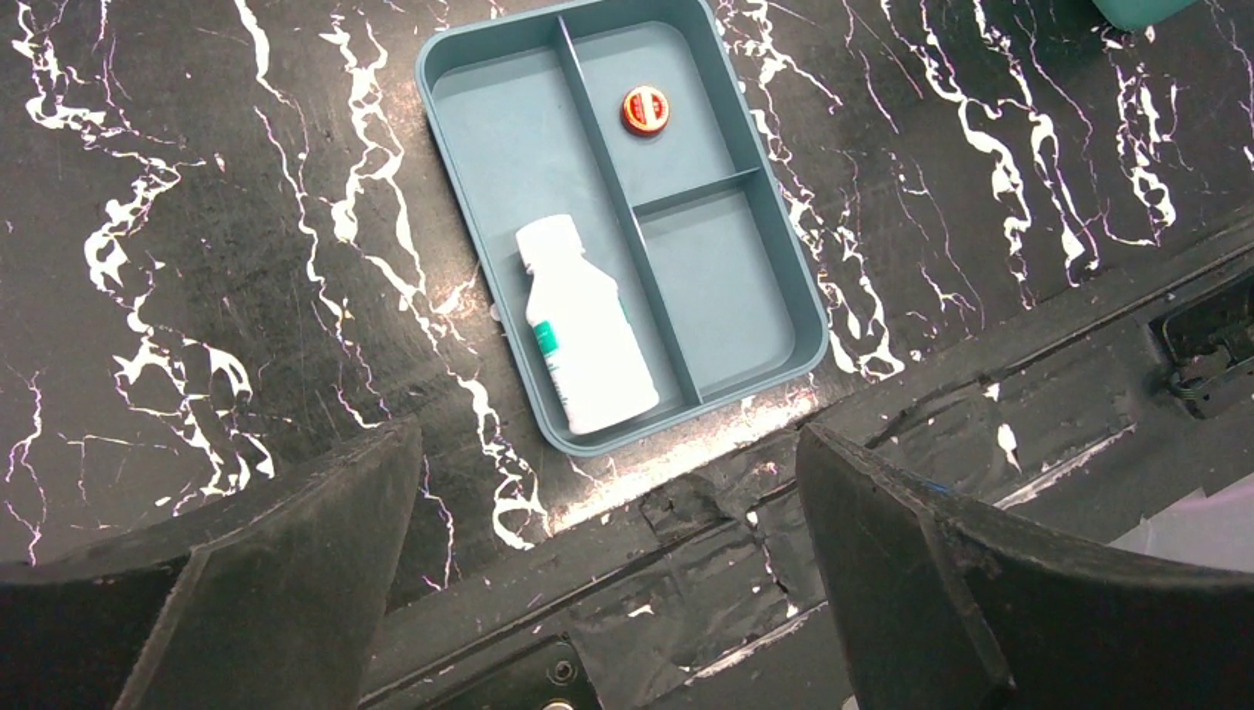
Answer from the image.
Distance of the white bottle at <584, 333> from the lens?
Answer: 29.3 cm
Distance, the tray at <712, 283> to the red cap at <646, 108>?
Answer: 9.9 cm
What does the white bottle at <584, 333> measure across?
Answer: 4.3 cm
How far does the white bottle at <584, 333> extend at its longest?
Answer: 10.0 cm
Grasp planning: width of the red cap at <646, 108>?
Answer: 2.6 cm
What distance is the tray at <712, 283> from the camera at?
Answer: 34.7 cm
